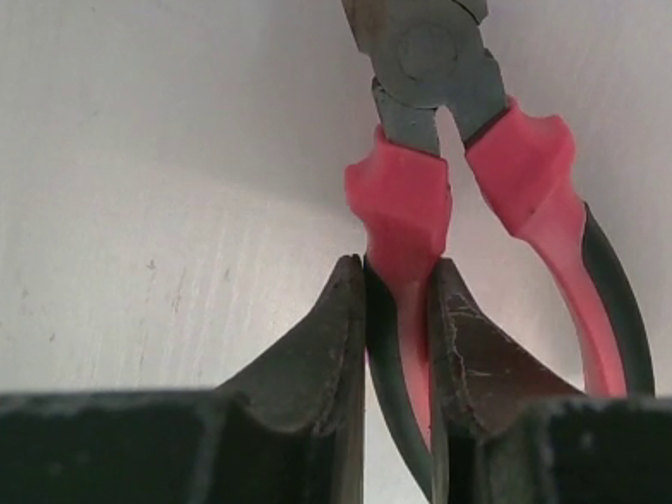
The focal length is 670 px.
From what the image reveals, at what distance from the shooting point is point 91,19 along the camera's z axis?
0.481ft

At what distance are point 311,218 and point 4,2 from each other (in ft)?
0.267

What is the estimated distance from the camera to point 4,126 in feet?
0.521

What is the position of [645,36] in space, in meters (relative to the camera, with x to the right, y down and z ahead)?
(0.070, -0.048, 0.140)

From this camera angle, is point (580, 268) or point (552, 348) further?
point (552, 348)

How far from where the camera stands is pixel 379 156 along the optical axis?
0.402 ft

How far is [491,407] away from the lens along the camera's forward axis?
0.071 meters

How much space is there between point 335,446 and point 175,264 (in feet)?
0.376

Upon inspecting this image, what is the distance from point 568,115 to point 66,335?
0.454 ft

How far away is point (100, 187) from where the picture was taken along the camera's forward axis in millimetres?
164

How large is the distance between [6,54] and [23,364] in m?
0.082

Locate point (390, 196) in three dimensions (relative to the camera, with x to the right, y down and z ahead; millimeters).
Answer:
(10, -10, 123)

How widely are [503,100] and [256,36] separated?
5.9 centimetres

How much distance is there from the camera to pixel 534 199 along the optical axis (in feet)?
0.396

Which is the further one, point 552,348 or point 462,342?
point 552,348

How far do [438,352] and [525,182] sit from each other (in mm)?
41

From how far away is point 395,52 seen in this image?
115 mm

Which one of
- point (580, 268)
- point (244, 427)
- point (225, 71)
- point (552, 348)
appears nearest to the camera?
point (244, 427)

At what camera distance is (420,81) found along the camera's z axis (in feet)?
0.381

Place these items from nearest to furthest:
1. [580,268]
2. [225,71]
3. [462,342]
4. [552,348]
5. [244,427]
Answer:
[244,427]
[462,342]
[580,268]
[225,71]
[552,348]

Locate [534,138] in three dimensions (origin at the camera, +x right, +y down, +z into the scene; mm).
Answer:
(36, -21, 118)

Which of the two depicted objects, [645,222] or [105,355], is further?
[105,355]

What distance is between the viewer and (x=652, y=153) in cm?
15.2
